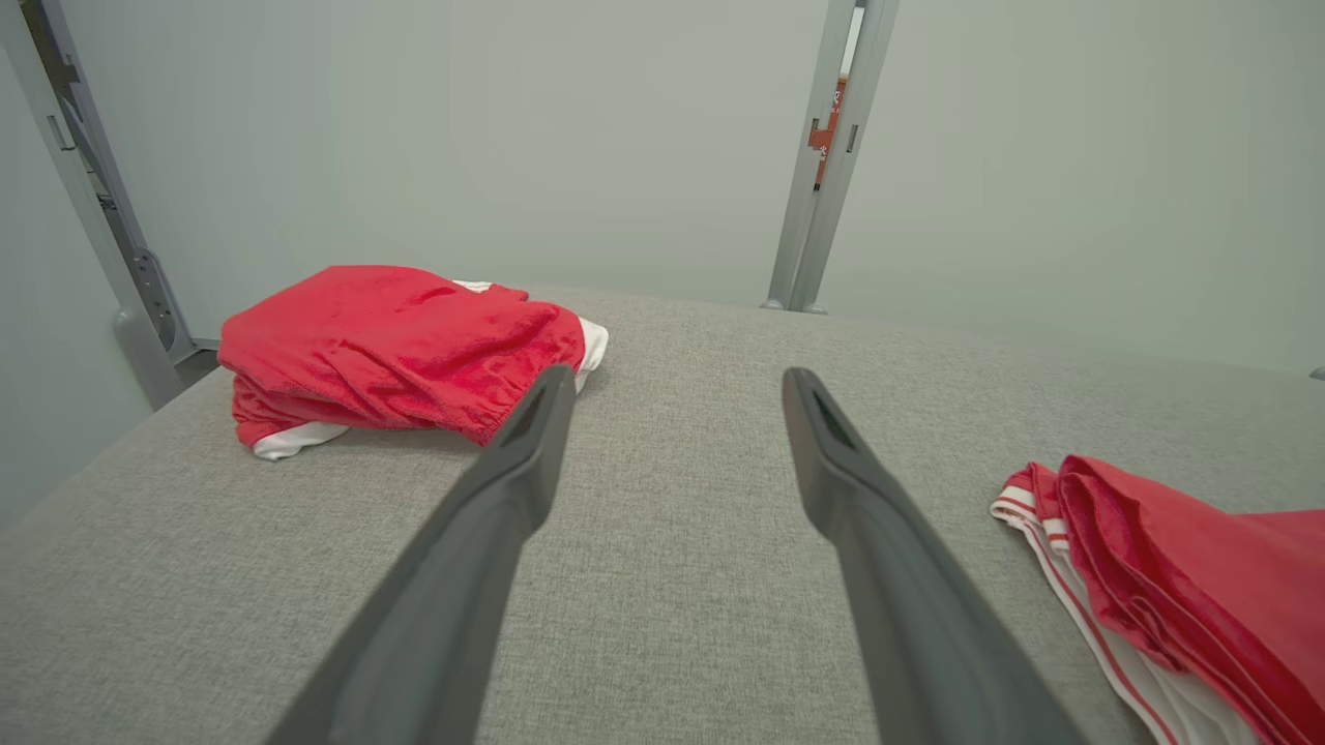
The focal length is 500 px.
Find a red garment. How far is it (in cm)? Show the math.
Position in the image: (379, 348)
Edges: (218, 358), (584, 351)
Apparent size = √((584 - 218)² + (358 - 351)²) = 366 px
Real size ≈ 18.4 cm
Distance = focal length · real size / apparent size = 500 · 18.4 / 366 = 25.1 cm
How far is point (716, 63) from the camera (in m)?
0.622
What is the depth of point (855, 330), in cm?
42.6
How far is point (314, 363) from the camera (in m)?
0.245
